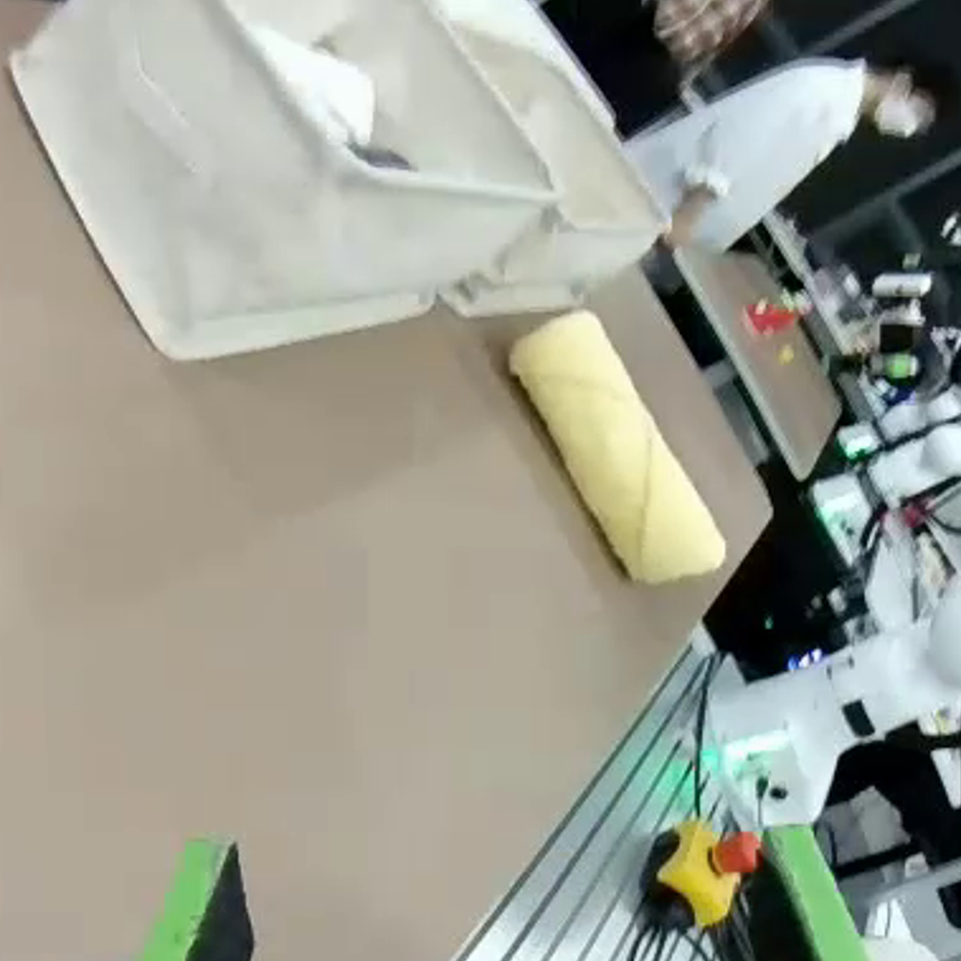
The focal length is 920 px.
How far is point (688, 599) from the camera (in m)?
0.808
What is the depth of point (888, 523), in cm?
243.8
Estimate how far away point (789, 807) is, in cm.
105.8
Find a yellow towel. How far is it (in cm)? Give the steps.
Position in the image: (617, 450)
Opposite edges: (540, 324), (686, 577)
Size in the image = sqrt((686 - 540)**2 + (577 - 324)**2) = 292 px
Real size ~ 22.2 cm
Depth = focal length * real size / size in the image = 920 * 22.2 / 292 = 69.9 cm
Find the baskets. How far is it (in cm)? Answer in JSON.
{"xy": [249, 209], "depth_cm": 37.5}
